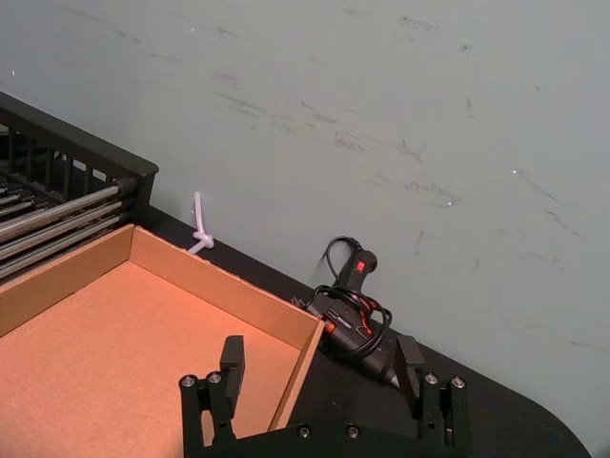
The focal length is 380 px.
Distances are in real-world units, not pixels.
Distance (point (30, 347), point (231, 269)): 0.194 meters
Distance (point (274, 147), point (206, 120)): 0.084 meters
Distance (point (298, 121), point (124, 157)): 0.172 meters
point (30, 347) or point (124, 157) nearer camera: point (30, 347)
